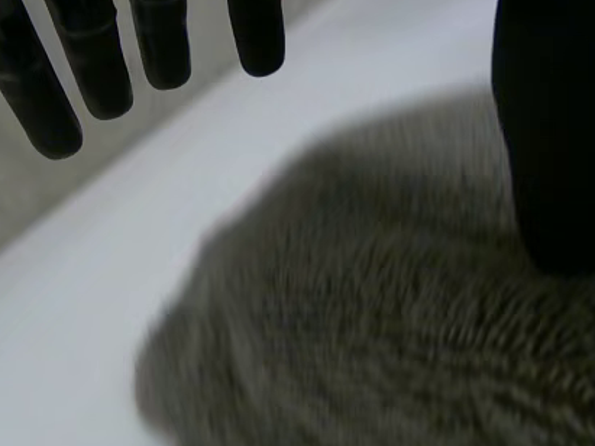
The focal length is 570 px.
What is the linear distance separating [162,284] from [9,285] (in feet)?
0.763

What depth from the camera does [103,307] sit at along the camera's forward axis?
33.3cm

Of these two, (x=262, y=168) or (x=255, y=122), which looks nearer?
(x=262, y=168)

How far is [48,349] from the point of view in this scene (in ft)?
1.057

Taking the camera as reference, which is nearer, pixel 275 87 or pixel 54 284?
pixel 54 284

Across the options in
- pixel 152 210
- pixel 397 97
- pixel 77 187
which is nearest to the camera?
pixel 397 97

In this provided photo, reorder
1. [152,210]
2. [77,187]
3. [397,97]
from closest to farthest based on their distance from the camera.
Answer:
1. [397,97]
2. [152,210]
3. [77,187]

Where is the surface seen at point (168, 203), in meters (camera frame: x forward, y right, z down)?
(0.429, -0.098, -0.015)

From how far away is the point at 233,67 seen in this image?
759 millimetres

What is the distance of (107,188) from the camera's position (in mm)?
578

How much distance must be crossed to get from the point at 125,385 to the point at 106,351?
0.042 m

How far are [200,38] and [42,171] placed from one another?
0.856 feet

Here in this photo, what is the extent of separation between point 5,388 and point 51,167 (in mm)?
376

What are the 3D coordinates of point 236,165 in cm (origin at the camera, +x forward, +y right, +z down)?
(42.1, -4.5, -4.2)

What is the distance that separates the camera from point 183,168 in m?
0.487

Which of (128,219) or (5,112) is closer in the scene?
(128,219)

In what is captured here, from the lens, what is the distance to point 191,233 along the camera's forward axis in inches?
14.05

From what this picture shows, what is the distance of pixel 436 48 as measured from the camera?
41.1 cm

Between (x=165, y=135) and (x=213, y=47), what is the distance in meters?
0.165

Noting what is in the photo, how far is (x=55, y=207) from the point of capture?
2.098 ft

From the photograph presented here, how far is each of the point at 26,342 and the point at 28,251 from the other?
214 mm

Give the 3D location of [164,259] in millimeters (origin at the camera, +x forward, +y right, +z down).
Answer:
(345, -82, 23)

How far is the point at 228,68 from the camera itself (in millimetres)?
754
